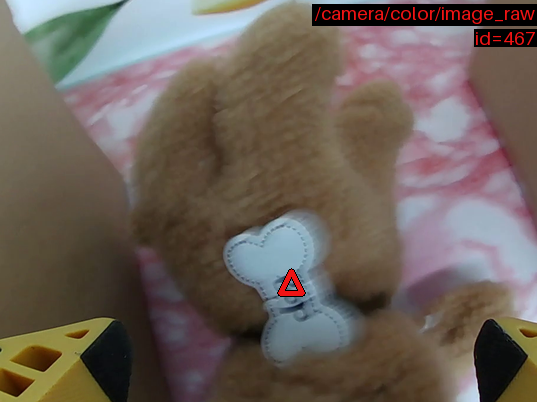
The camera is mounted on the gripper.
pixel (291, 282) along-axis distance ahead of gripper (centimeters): 3.6
